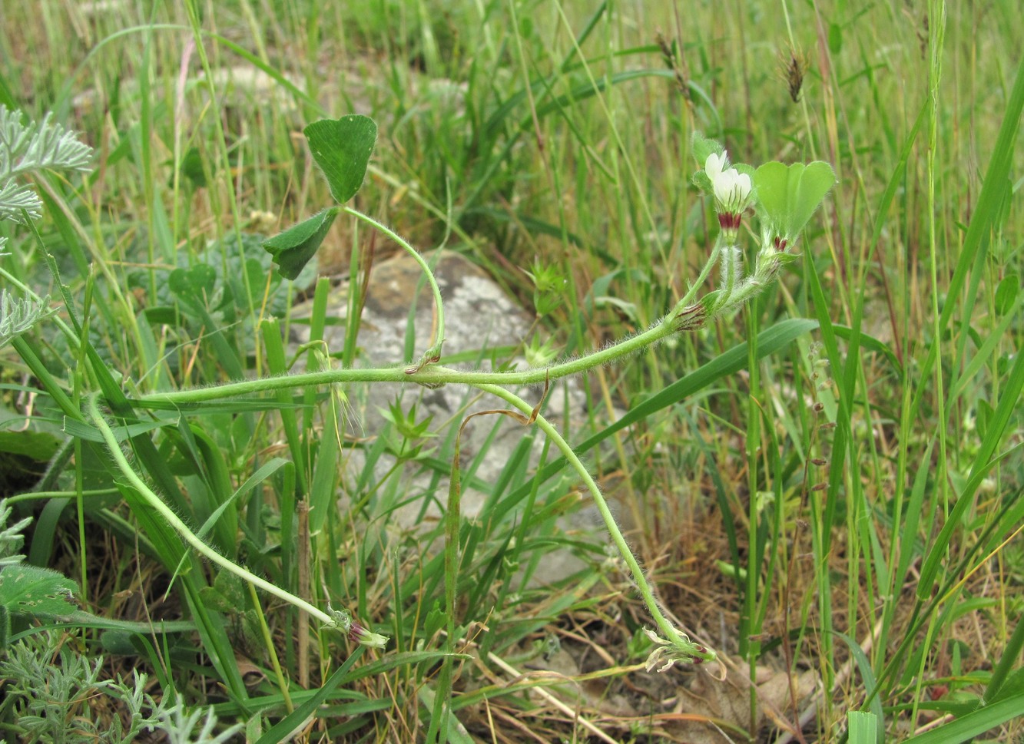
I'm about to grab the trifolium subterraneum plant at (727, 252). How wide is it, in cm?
7.5 cm
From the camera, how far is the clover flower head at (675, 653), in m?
0.165 m
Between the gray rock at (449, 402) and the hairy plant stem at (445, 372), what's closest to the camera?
the hairy plant stem
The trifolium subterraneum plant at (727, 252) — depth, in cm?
16.0 cm
